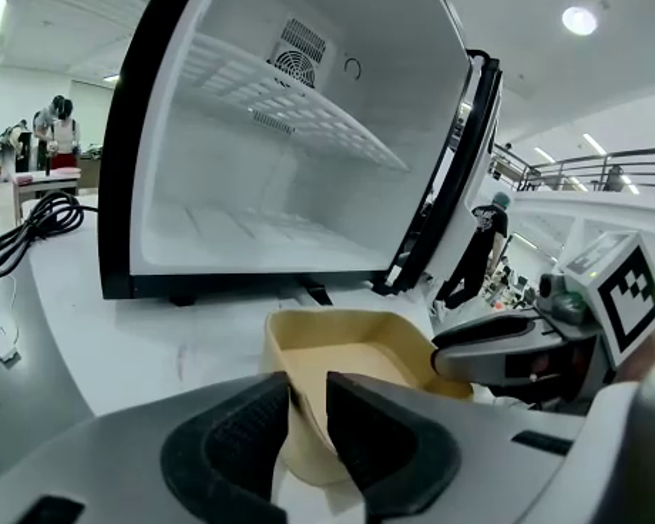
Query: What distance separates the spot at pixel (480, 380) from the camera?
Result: The spot at pixel (480, 380) sits about 137 millimeters away.
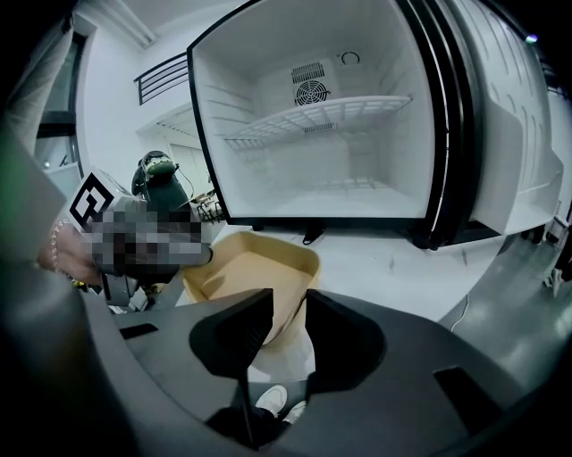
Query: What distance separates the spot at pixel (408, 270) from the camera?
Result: The spot at pixel (408, 270) sits about 141 millimeters away.
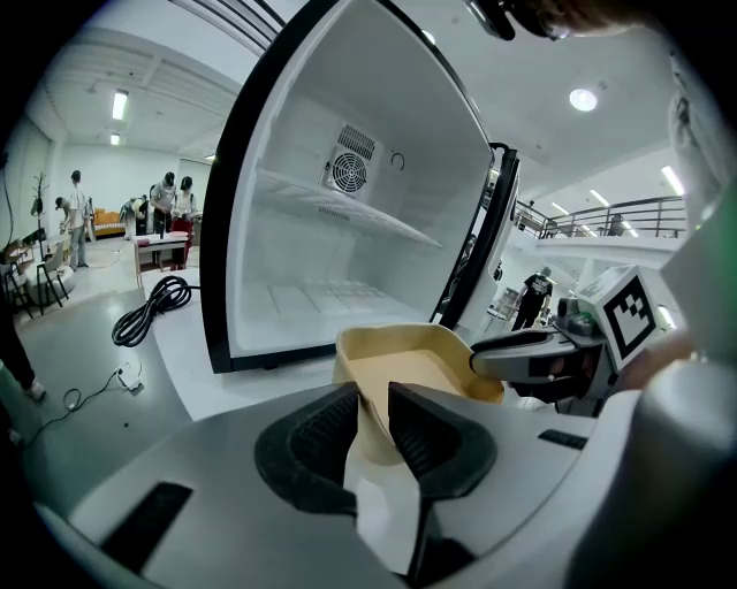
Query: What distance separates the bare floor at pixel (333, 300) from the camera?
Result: The bare floor at pixel (333, 300) sits about 324 millimeters away.
